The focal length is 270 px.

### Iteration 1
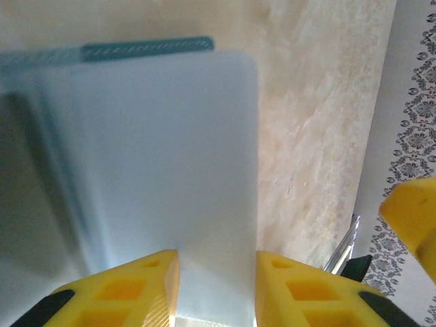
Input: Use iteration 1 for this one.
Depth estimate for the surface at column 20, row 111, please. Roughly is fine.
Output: about 8 centimeters

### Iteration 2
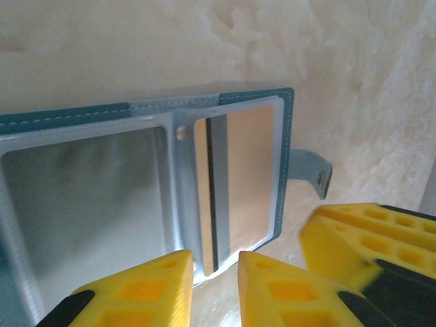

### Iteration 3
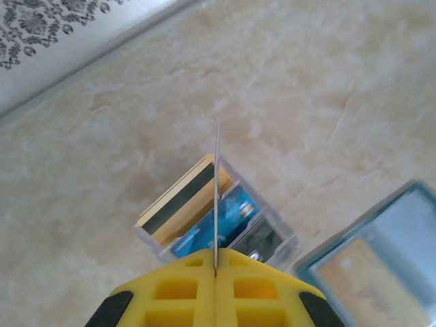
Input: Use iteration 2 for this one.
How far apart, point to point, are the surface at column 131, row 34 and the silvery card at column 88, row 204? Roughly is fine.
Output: about 6 centimeters
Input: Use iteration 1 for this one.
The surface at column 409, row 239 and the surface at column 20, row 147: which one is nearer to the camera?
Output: the surface at column 20, row 147
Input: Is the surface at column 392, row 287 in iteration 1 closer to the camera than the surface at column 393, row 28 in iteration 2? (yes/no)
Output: no
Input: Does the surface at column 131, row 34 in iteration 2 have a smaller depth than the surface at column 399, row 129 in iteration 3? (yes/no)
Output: yes
